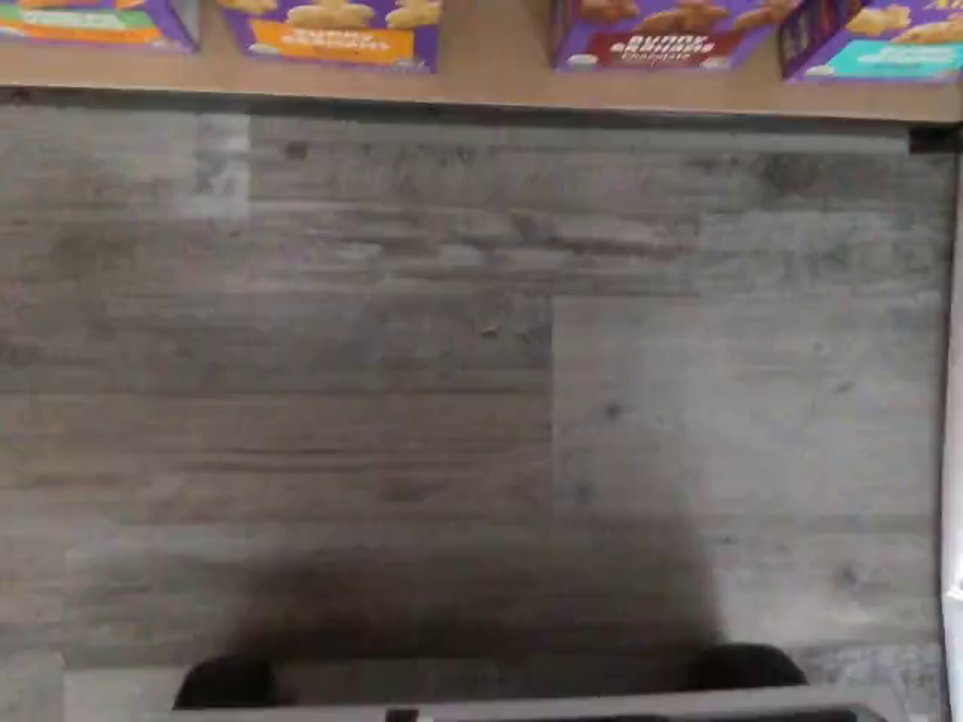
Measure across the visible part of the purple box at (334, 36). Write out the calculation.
True size ≈ 13.7 cm
Endpoints: (236, 36), (438, 36)
Size in pixels = 438 − 236 = 202 px
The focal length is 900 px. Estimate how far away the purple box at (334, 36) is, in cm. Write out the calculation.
Depth = focal length × true size / size in pixels = 900 × 13.7 / 202 = 61.0 cm
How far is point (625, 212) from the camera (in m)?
0.763
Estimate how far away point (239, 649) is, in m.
0.728
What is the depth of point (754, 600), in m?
0.770
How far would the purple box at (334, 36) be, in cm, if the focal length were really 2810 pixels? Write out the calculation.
Depth = focal length × true size / size in pixels = 2810 × 13.7 / 202 = 190.6 cm
